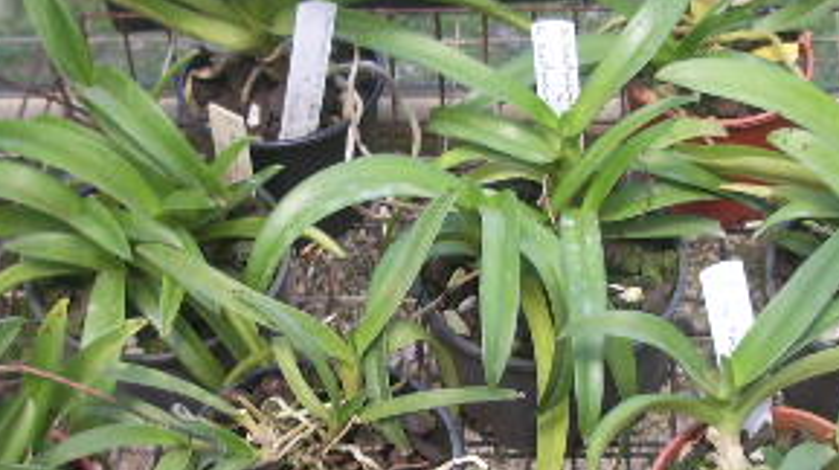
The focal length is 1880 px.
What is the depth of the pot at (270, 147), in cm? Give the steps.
Endpoints: (182, 110), (377, 110)
Physical size: about 10.7 cm
Size in pixels = 377 - 182 = 195 px
Distance = focal length * physical size / size in pixels = 1880 * 10.7 / 195 = 103.2 cm
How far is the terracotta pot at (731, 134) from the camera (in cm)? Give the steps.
Endpoints: (628, 105), (812, 46)
Physical size: about 10.4 cm
Size in pixels = sqrt((812 - 628)^2 + (105 - 46)^2) = 193 px
Distance = focal length * physical size / size in pixels = 1880 * 10.4 / 193 = 101.3 cm
